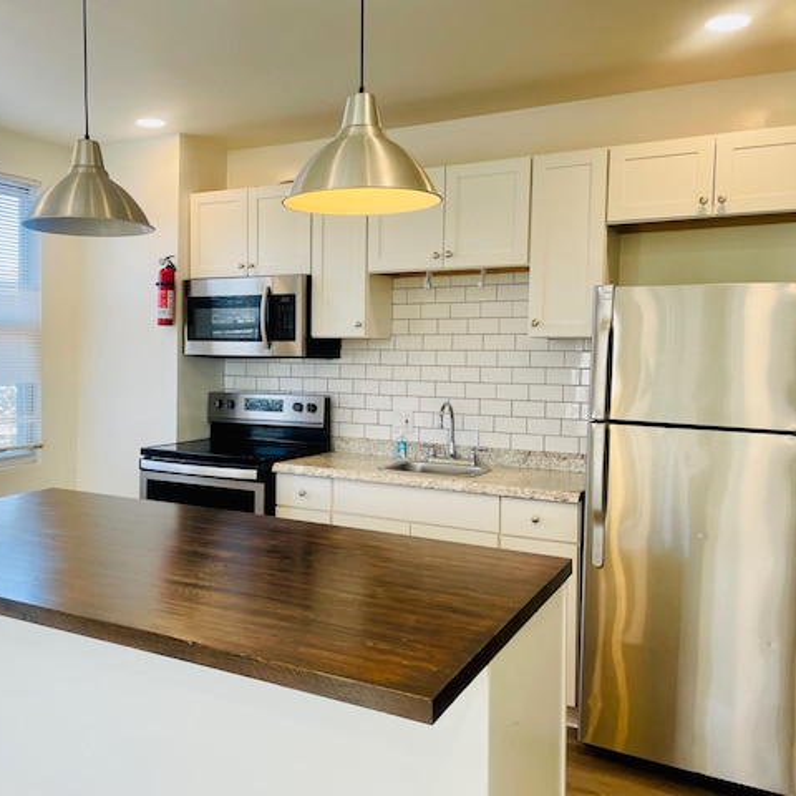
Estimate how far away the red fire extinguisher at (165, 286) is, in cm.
398.4
